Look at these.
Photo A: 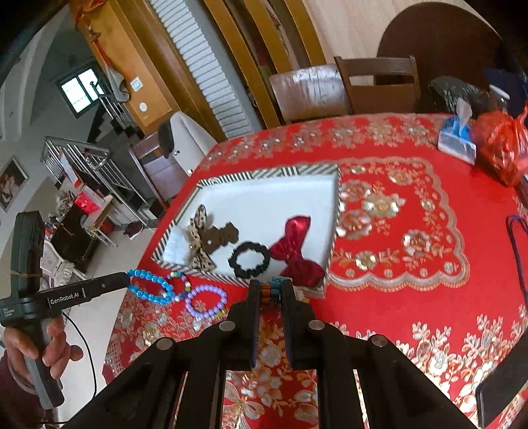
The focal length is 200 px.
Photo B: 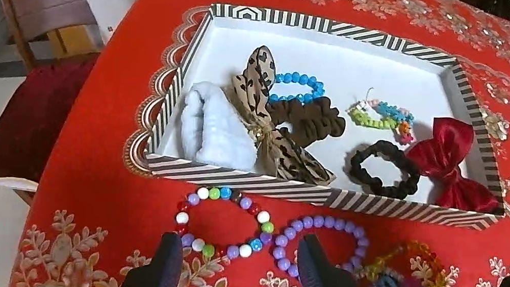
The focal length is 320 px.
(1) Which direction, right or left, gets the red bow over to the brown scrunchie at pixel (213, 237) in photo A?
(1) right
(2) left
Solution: (2)
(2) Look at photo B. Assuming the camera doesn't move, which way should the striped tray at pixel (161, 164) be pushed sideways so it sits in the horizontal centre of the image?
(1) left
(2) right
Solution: (2)
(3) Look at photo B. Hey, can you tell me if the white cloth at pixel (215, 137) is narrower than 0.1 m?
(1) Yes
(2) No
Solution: (1)
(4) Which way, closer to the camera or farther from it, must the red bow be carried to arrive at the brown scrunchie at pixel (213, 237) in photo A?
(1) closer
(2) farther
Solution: (2)
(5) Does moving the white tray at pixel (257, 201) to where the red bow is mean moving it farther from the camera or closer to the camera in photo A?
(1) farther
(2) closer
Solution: (2)
